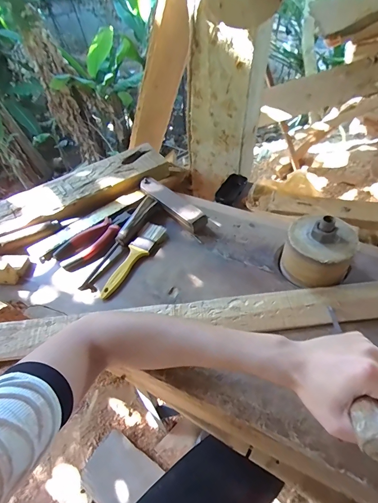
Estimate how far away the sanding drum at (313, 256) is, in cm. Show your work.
Edges: (281, 250), (357, 250)
Physical size parallel to the image plane ≈ 12.0 cm
Apparent size = 357 - 281 = 76 px
Focal length ≈ 310 px
Distance from the camera = focal length * physical size / apparent size = 310 * 12.0 / 76 = 48.9 cm
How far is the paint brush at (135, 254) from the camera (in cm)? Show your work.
Edges: (163, 226), (99, 297)
Physical size parallel to the image plane ≈ 17.7 cm
Apparent size = sqrt((163 - 99)^2 + (297 - 226)^2) = 96 px
Distance from the camera = focal length * physical size / apparent size = 310 * 17.7 / 96 = 57.2 cm
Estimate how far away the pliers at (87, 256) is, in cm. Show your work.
Edges: (54, 257), (132, 213)
Physical size parallel to the image plane ≈ 17.7 cm
Apparent size = sqrt((132 - 54)^2 + (257 - 213)^2) = 90 px
Distance from the camera = focal length * physical size / apparent size = 310 * 17.7 / 90 = 61.0 cm
